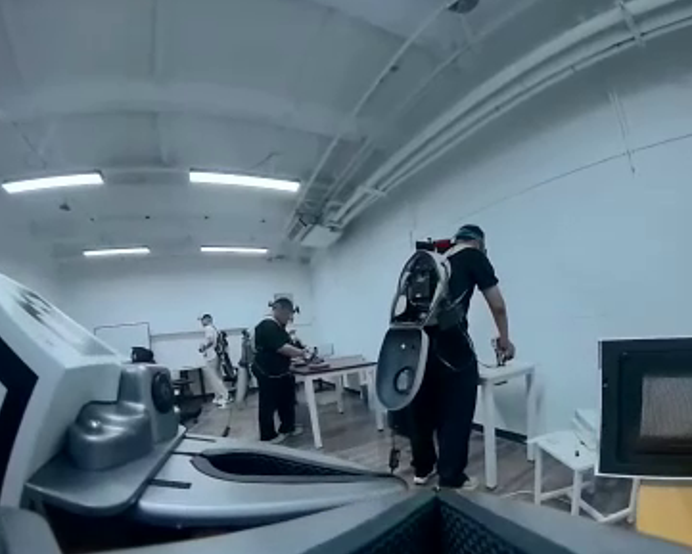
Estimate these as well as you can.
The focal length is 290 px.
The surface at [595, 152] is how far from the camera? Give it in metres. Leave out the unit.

1.67

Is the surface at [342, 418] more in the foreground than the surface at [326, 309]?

Yes.

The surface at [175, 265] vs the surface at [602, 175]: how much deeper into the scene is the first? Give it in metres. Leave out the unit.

4.21

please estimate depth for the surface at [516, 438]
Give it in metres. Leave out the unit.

1.94

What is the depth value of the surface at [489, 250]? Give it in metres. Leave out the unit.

2.57

